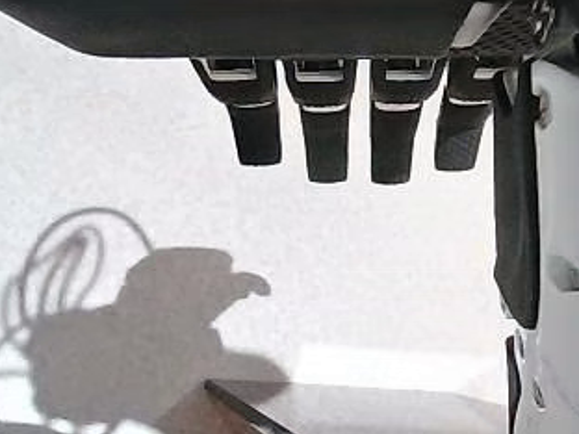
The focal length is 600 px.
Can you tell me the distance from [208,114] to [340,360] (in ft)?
0.908

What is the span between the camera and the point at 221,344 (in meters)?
0.551

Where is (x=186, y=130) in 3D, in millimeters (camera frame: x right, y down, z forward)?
(-99, -84, 604)

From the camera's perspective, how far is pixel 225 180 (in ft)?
1.971

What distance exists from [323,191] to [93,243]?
8.88 inches

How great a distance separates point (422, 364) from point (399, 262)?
0.108 metres

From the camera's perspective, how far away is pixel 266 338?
56.5 cm

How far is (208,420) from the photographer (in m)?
0.530

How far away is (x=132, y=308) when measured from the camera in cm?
53.9

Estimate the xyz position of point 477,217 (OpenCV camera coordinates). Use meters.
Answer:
(0.218, 0.002, 0.676)

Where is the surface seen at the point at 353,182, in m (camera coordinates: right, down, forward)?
(0.069, -0.037, 0.644)

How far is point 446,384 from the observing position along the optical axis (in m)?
0.600

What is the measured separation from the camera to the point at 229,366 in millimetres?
548

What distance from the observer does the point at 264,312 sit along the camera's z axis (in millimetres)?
572

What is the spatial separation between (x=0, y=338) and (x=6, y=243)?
0.251 ft

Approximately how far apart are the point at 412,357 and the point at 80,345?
1.009 feet

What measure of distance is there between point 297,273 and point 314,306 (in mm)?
37

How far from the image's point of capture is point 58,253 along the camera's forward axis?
0.535 meters
